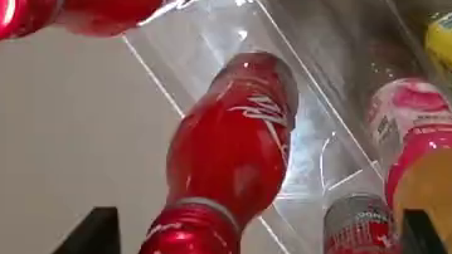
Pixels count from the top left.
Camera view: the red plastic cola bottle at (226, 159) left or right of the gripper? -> left
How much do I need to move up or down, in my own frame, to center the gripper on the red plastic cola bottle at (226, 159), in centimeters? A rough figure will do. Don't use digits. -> up: one centimetre
